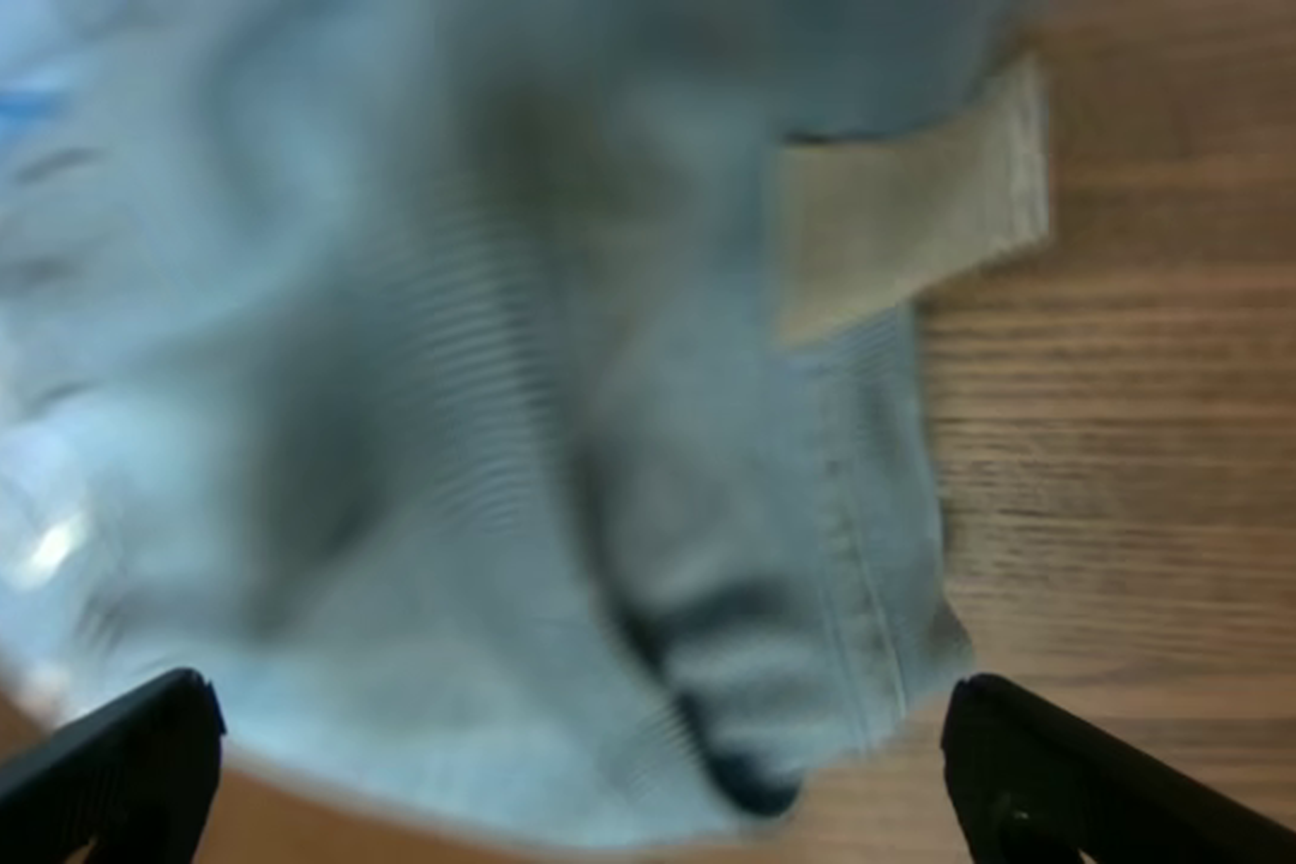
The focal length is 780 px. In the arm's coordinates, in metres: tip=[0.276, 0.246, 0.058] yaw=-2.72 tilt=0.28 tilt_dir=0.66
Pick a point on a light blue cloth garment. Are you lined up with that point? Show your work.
Light blue cloth garment: at (462, 392)
Where the gripper would land: (671, 459)
Error right in the picture ≈ -0.042 m
Error up in the picture ≈ 0.009 m
Picture right, in the arm's axes = (cos(yaw), sin(yaw)) = (cos(-2.72), sin(-2.72)) = (-0.912, -0.409)
Picture up, in the arm's axes = (-sin(yaw), cos(yaw)) = (0.409, -0.912)
Move = error right * picture right + error up * picture up = -0.042 * (-0.912, -0.409) + 0.009 * (0.409, -0.912) = (0.042, 0.009) m
New position = tip + move = (0.276, 0.246) + (0.042, 0.009) = (0.318, 0.255) m
Distance to move = sqrt(0.042^2 + 0.009^2) = 0.043 m
Lined up (within 0.02 m)? 0.043 >= 0.02, so no
